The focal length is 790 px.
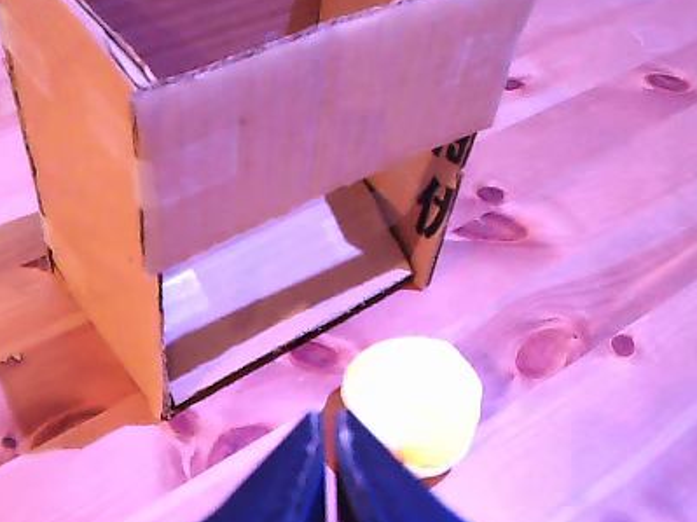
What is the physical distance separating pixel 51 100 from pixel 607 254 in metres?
0.294

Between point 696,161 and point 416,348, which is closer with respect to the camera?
point 416,348

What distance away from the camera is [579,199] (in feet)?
1.484

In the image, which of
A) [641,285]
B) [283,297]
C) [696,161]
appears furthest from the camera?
[696,161]

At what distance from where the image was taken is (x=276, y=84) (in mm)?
228

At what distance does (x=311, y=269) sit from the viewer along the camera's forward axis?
14.48 inches

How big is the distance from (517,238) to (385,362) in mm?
142

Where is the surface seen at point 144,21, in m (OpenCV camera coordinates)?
(-0.082, -0.097, 0.314)

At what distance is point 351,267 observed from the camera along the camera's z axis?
1.235ft

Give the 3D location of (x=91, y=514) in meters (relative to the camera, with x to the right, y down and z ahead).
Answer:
(-0.100, 0.098, 0.301)

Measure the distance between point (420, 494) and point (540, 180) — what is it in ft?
1.256

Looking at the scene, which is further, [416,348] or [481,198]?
[481,198]

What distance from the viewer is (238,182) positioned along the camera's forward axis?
0.248m

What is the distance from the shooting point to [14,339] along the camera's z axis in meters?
0.345

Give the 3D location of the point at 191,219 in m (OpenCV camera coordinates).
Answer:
(-0.050, -0.013, 0.246)

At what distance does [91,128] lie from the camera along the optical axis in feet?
0.782

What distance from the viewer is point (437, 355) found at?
0.324 meters

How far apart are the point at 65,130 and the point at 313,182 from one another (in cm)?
8.6

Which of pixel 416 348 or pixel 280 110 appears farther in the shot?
pixel 416 348

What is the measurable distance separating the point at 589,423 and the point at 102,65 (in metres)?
0.260

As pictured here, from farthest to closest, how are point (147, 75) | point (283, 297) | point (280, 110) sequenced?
point (283, 297)
point (280, 110)
point (147, 75)

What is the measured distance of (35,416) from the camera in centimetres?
32.3

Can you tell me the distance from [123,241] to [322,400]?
12.8cm
